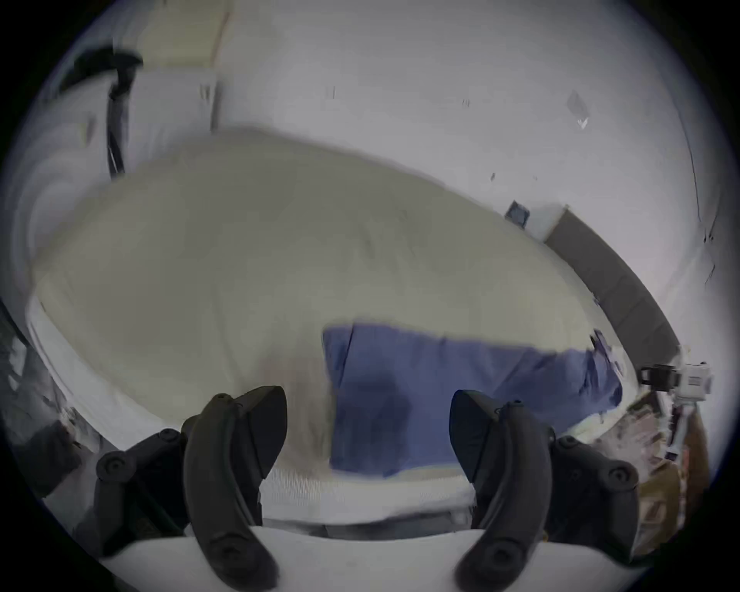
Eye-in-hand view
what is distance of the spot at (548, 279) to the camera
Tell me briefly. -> Somewhere near 60.7 cm.
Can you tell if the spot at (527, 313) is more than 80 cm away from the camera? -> No
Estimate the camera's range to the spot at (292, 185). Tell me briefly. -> Approximately 35.4 cm.
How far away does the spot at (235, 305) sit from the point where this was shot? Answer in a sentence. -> The camera is 18.5 cm from the spot at (235, 305).
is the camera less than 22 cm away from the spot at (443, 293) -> No
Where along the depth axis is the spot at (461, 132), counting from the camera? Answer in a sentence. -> The depth is 85.0 cm.
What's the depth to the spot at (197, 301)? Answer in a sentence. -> It's 17.1 cm away.
